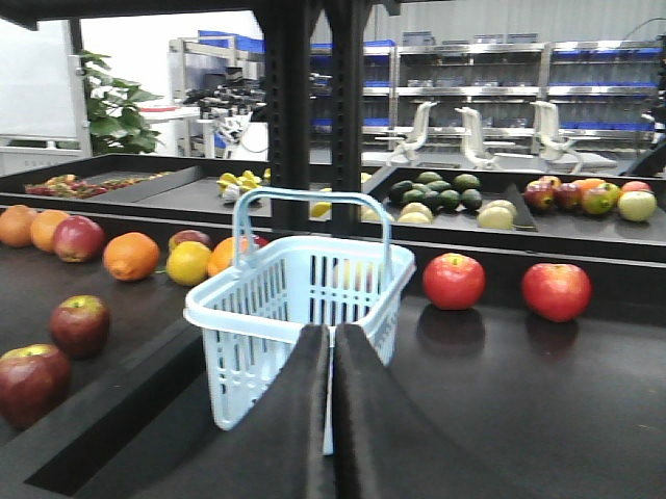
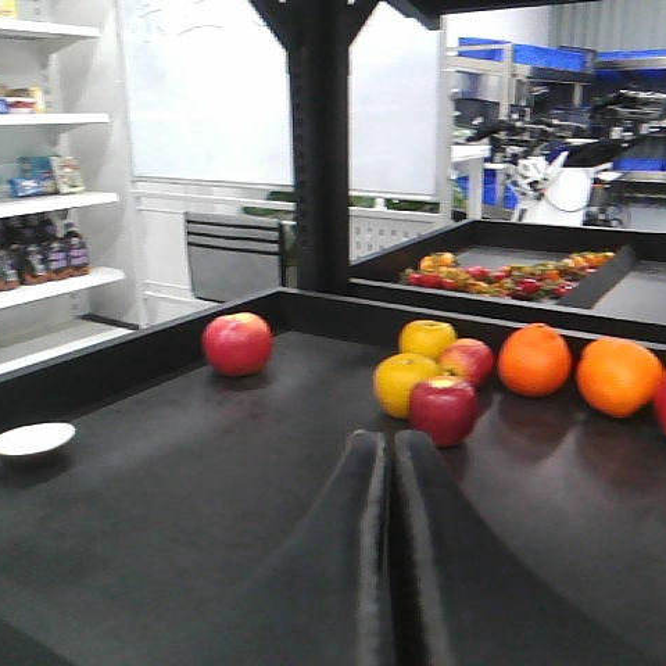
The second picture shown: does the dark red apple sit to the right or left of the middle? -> right
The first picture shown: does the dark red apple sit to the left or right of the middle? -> left
